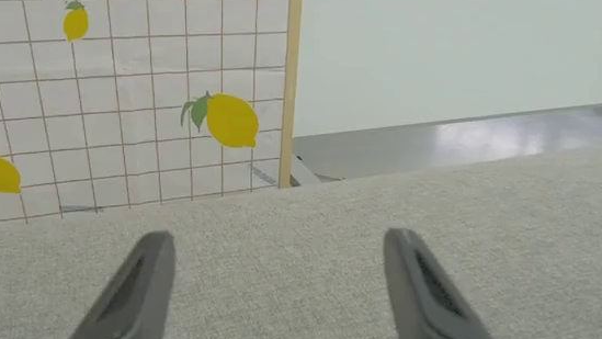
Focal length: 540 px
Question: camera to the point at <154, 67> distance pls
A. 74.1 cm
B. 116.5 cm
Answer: A

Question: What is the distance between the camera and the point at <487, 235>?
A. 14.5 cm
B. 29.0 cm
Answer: B

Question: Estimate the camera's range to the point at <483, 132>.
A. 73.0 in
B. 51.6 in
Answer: B

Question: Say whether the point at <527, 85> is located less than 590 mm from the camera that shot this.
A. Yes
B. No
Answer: B

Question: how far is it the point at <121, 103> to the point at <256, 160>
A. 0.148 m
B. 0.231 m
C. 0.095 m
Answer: B

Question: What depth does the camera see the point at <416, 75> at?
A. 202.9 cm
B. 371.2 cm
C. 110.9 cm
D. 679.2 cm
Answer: C

